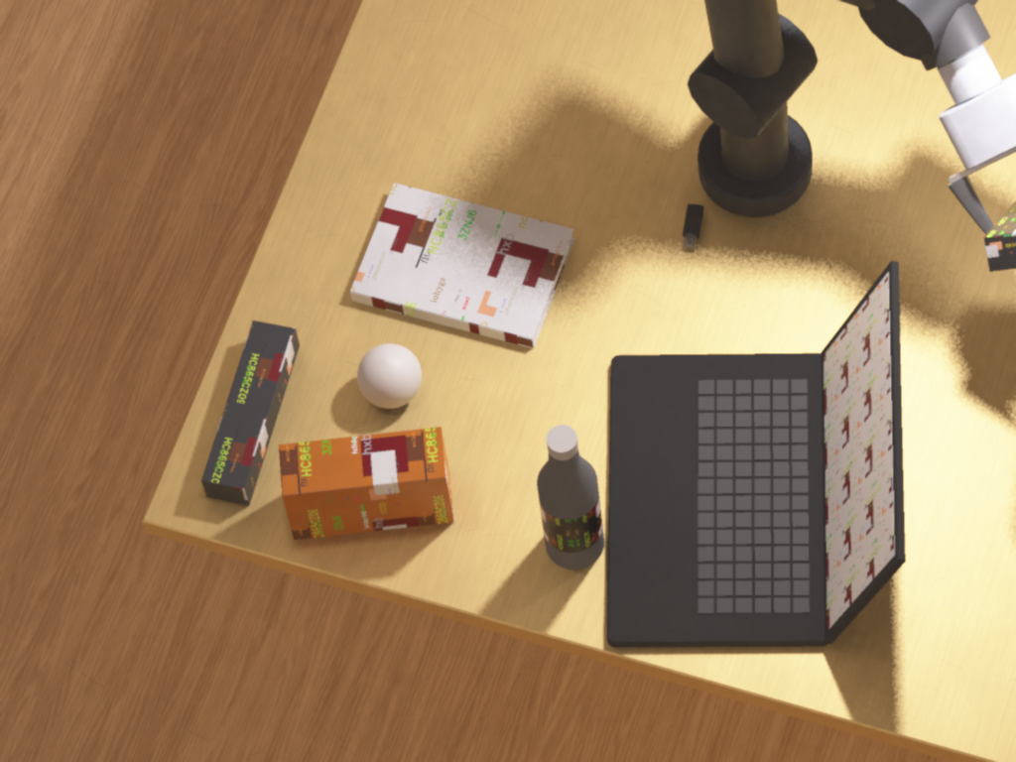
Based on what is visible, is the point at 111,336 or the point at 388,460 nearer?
the point at 388,460

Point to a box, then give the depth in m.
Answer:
[250,413], 4.094 m

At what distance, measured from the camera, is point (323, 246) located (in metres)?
4.226

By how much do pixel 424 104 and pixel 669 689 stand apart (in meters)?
0.858

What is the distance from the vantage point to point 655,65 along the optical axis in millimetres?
4304

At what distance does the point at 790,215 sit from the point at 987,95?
1.298 feet

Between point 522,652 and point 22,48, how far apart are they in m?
1.108

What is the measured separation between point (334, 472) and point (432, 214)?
0.363 metres

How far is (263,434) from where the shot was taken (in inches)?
160.88

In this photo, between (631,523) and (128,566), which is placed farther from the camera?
(128,566)

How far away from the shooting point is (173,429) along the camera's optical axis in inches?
195.92

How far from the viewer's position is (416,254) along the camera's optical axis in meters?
4.190

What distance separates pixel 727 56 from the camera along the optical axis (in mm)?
3992

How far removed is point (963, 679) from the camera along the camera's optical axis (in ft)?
12.933

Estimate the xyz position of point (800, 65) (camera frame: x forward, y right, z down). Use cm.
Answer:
(404.3, 29.6, -31.9)

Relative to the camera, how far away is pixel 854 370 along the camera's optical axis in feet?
13.112

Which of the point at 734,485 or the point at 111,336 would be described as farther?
the point at 111,336

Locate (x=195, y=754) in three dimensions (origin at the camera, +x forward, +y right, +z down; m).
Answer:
(4.766, -0.372, 0.446)
